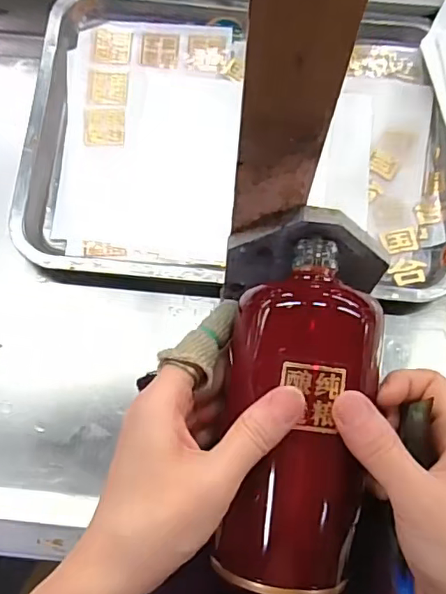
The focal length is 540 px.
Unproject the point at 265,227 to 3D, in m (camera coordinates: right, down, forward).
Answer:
(0.024, -0.039, 0.318)

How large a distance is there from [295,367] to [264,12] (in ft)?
0.49

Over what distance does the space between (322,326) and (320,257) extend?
4.2 centimetres

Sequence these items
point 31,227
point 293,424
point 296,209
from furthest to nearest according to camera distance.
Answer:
point 31,227 > point 296,209 > point 293,424

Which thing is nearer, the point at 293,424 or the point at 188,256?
the point at 293,424

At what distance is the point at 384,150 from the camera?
1.516ft

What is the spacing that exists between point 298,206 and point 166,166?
18.9cm

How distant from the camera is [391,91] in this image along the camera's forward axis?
48.2 cm

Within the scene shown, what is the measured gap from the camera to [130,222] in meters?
0.44

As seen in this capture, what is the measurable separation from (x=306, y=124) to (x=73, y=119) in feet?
0.93

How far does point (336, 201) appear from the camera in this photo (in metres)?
0.45

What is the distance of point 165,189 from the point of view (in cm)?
45.4

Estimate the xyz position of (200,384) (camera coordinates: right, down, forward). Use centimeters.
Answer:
(-1.2, 4.7, 28.6)

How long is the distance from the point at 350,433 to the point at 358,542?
0.332 ft

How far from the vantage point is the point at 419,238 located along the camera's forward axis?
436mm

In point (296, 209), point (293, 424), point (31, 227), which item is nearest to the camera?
point (293, 424)

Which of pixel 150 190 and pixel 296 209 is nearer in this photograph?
pixel 296 209

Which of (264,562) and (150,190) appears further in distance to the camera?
(150,190)

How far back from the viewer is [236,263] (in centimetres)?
34.6

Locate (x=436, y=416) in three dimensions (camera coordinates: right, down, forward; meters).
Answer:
(0.110, 0.062, 0.277)

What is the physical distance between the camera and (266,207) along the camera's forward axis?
1.001 ft

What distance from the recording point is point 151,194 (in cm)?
45.2
